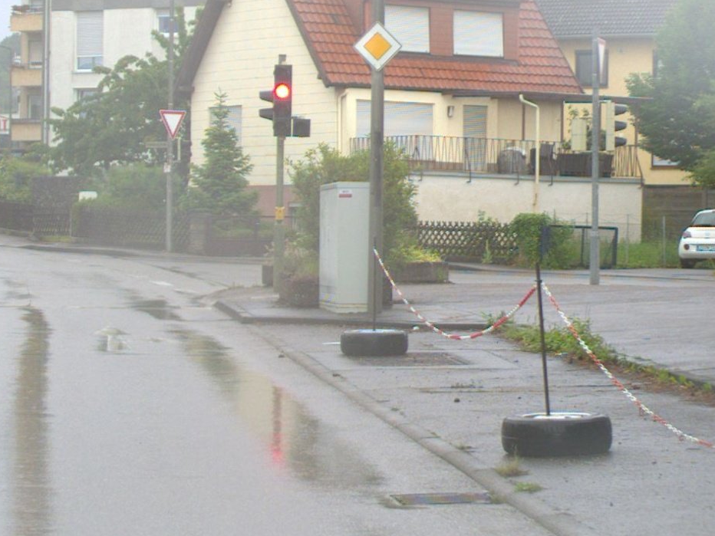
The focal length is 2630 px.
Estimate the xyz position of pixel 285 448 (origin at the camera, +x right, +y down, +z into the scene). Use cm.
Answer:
(-42, 106, 1554)

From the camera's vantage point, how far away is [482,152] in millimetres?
68615

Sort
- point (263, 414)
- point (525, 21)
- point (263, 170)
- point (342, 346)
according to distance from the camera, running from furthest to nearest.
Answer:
point (525, 21) > point (263, 170) > point (342, 346) > point (263, 414)

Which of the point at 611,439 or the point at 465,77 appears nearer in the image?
the point at 611,439

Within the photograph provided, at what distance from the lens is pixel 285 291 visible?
3547 cm

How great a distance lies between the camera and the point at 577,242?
195 feet

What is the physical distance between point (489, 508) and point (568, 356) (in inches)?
428

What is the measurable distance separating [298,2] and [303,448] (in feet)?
177

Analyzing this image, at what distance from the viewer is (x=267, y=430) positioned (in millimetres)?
16694

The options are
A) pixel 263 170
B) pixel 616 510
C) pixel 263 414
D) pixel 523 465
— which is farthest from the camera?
pixel 263 170

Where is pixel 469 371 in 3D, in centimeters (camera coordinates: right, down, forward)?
(91, 84, 2143)

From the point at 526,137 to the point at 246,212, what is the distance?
8690 millimetres

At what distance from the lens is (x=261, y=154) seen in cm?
6628

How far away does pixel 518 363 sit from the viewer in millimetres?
22440

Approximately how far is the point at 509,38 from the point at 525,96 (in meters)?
1.62

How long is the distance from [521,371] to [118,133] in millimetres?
54930

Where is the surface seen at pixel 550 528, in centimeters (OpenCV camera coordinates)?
(88, 118, 1197)

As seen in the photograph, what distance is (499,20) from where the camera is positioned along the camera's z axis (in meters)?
69.9

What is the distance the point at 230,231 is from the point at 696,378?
45.5 meters

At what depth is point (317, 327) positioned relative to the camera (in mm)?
28846

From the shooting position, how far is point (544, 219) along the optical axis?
195ft

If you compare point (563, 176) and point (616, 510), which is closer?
point (616, 510)

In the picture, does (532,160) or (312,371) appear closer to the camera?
(312,371)
